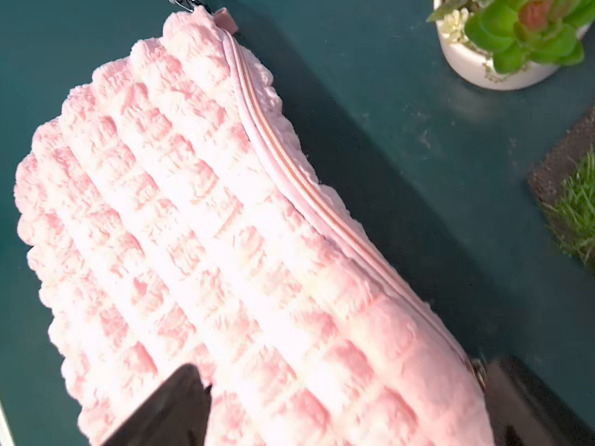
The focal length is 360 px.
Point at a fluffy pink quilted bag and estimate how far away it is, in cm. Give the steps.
Pixel: (198, 257)
Endpoints: (79, 426), (362, 230)
Apparent size = √((362 - 79)² + (426 - 230)²) = 344 px
Physical size ≈ 16.7 cm
Distance from the camera = focal length · physical size / apparent size = 360 · 16.7 / 344 = 17.5 cm
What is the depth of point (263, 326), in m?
0.165
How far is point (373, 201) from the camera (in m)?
0.226
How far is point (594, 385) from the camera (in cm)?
17.7
